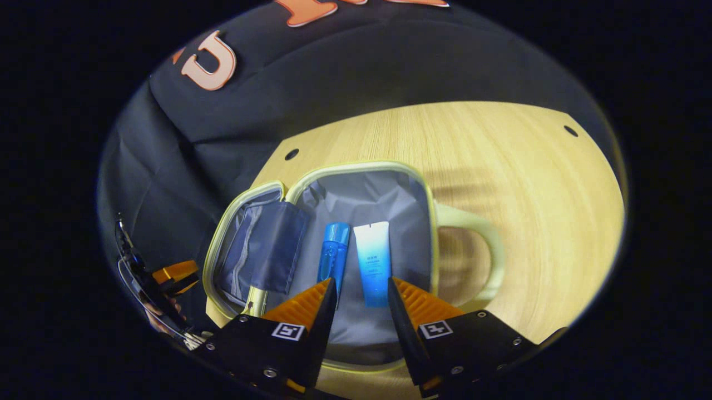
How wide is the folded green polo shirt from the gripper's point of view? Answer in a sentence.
I can't spot any folded green polo shirt.
Where in the image can you see the white-to-blue tube?
<372, 261>
